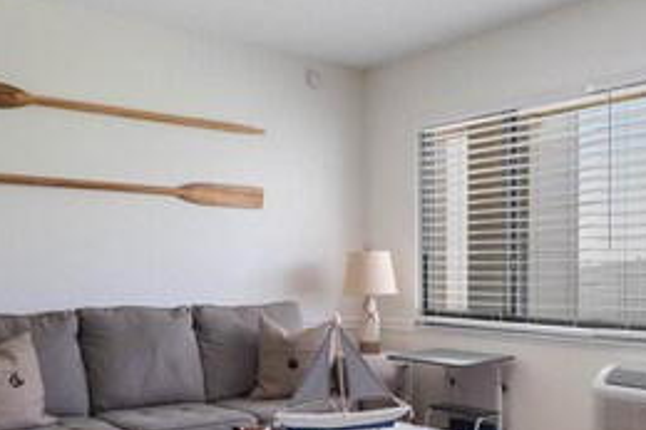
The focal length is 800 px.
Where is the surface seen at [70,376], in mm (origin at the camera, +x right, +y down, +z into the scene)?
(-1144, 757, 3793)

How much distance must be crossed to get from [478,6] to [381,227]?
5.36 ft

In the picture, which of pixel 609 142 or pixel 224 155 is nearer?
pixel 609 142

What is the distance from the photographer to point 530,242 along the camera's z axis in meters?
4.25

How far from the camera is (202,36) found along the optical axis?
4722mm

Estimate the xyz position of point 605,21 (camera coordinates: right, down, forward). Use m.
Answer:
(1.36, -0.93, 3.82)

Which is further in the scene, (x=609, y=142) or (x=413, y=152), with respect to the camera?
(x=413, y=152)

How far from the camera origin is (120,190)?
438cm

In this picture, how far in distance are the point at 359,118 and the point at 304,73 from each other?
19.1 inches

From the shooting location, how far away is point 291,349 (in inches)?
164

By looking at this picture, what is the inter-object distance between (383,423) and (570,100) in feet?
7.10

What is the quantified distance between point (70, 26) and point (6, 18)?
299mm

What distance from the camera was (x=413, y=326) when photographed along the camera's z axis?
4893 millimetres

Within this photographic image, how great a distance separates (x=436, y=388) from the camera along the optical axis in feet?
15.1

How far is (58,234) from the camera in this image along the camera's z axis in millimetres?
4215

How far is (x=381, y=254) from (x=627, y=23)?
6.02ft

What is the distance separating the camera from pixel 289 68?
505cm

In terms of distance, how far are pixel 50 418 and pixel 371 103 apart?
282 cm

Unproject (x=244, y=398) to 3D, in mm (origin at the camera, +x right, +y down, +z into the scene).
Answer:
(-397, 968, 4175)

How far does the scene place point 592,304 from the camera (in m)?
3.85

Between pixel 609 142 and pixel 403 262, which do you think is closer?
pixel 609 142
